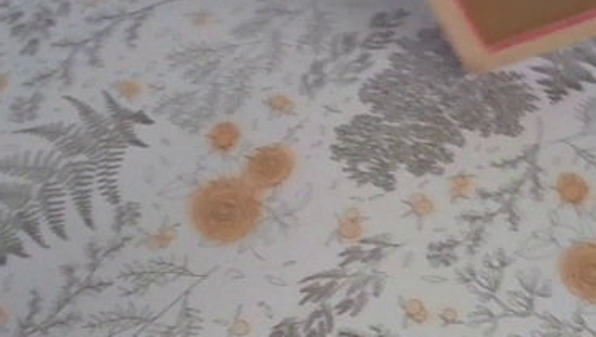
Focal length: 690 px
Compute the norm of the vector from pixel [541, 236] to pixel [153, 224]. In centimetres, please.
Roughly 23.4 cm.
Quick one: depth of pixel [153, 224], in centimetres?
Roughly 42.4 cm.
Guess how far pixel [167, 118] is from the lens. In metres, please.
Roughly 0.467 m.
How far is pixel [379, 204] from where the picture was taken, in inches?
Roughly 16.8 in.
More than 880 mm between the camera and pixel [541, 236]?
No.
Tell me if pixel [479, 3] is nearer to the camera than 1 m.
Yes.
